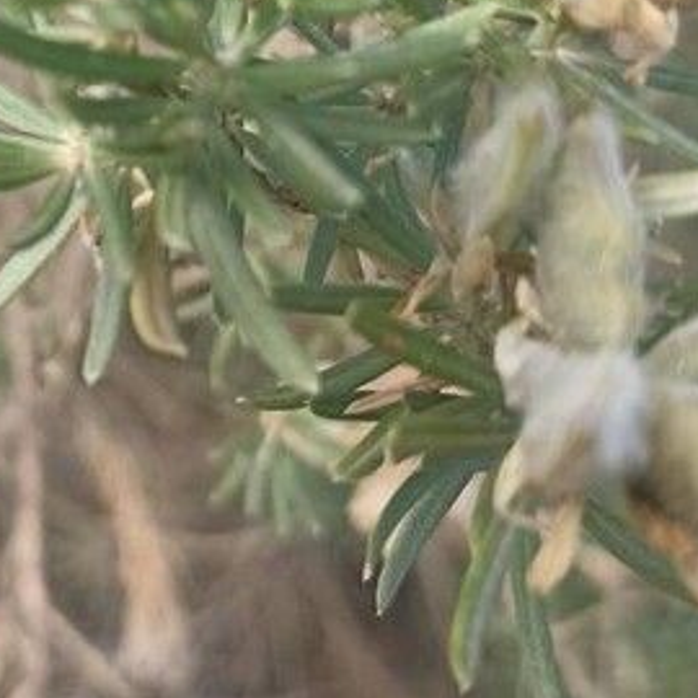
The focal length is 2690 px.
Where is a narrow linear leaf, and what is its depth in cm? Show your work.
Pixel: (244, 290)
Opposite edges: (187, 187), (306, 391)
Apparent size = sqrt((306 - 187)**2 + (391 - 187)**2) = 236 px
Actual size ~ 1.9 cm
Distance = focal length * actual size / apparent size = 2690 * 1.9 / 236 = 21.7 cm
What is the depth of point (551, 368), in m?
0.20
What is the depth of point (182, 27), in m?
0.21
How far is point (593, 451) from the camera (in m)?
0.19
